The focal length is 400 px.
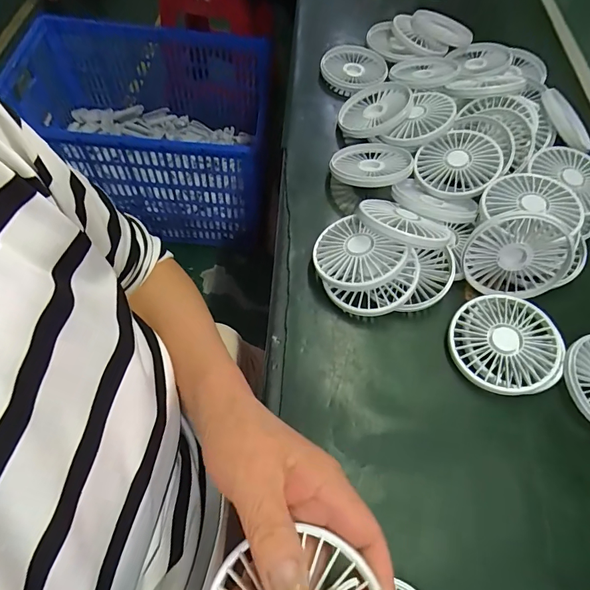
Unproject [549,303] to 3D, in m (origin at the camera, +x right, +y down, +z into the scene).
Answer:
(0.243, 0.008, 0.387)

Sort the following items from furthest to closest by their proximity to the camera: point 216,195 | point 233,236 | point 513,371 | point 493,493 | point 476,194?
point 233,236
point 216,195
point 476,194
point 513,371
point 493,493

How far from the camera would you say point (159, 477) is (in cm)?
24.7

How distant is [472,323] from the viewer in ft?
1.192

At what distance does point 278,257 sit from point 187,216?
2.618ft

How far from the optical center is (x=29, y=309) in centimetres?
18.9

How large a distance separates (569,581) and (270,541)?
0.798ft

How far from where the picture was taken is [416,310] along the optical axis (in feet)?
1.221

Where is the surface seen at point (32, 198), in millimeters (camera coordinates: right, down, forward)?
(-130, -48, 200)

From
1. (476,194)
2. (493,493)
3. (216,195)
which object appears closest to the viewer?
(493,493)

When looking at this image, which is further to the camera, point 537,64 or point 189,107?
point 189,107

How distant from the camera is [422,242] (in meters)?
0.351

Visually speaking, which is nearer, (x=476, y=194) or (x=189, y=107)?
(x=476, y=194)

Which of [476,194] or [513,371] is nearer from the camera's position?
[513,371]

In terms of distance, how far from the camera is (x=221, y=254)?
4.004 feet

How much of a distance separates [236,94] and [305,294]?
3.390 feet

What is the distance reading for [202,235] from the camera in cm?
119.2

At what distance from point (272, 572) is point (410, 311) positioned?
25.4 cm

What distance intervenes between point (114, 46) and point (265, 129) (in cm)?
45.8

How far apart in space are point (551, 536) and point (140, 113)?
1.321 meters

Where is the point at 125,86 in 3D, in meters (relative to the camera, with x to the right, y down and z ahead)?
(-0.485, -0.597, 1.161)

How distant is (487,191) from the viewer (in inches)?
15.88

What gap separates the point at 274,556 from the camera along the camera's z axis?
174mm
